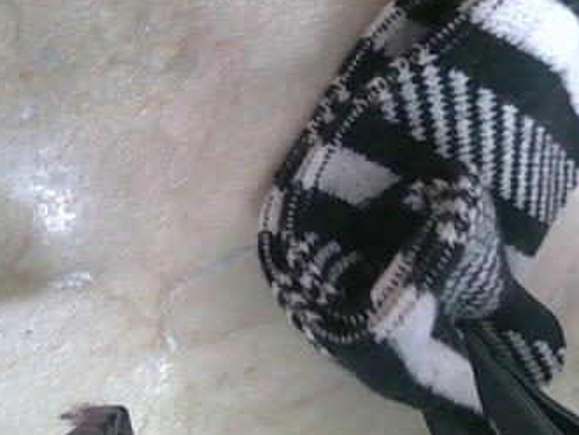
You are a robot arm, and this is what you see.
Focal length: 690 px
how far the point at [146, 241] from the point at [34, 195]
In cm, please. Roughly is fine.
2 cm.
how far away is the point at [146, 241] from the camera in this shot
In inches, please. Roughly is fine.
5 in.
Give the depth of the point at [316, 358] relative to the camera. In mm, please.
159 mm.
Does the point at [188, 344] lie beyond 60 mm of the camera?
Yep.
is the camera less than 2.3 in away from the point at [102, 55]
Nope.
